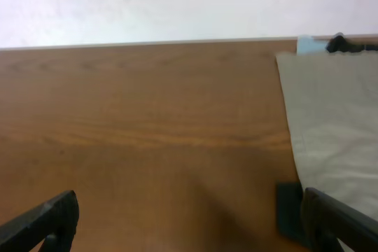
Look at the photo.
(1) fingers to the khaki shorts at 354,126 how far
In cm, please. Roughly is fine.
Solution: 33
